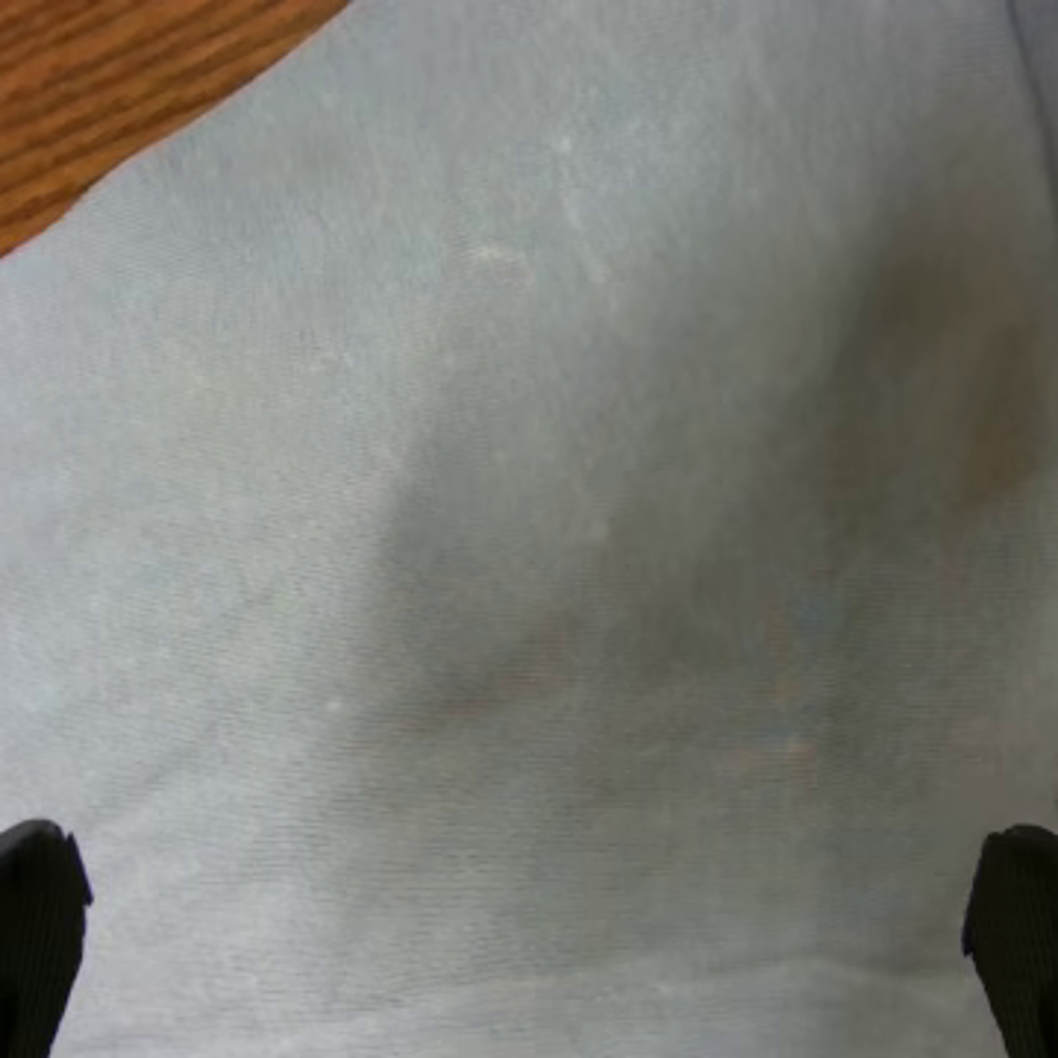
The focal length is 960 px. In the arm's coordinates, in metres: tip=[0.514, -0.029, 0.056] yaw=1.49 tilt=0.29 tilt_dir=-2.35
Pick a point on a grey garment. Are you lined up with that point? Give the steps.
Grey garment: at (583, 509)
Spot straight below the gripper: (610, 659)
Gap right in the image ≈ -0.005 m
Gap up in the image ≈ 0.024 m
Image right, in the arm's axes = (cos(yaw), sin(yaw)) = (cos(1.49), sin(1.49)) = (0.081, 0.997)
Image up, in the arm's axes = (-sin(yaw), cos(yaw)) = (-0.997, 0.081)
Move = gap right × image right + gap up × image up = -0.005 × (0.081, 0.997) + 0.024 × (-0.997, 0.081) = (-0.024, -0.003) m
New position = tip + move = (0.514, -0.029) + (-0.024, -0.003) = (0.490, -0.032) m
Length of the move = √((-0.024)² + (-0.003)²) = 0.024 m
Lined up (within 0.02 m)? 0.024 ≥ 0.02, so no
